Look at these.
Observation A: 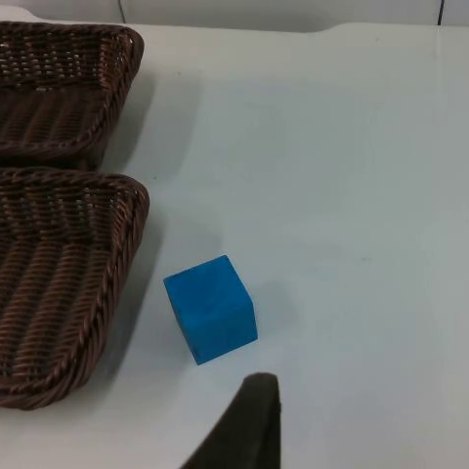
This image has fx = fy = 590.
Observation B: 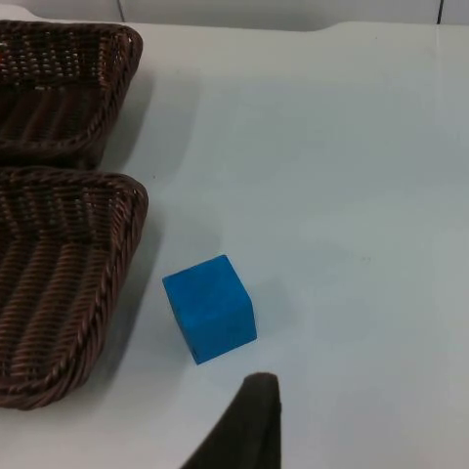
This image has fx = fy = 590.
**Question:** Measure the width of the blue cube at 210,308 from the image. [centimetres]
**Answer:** I'd say 5.2 cm.

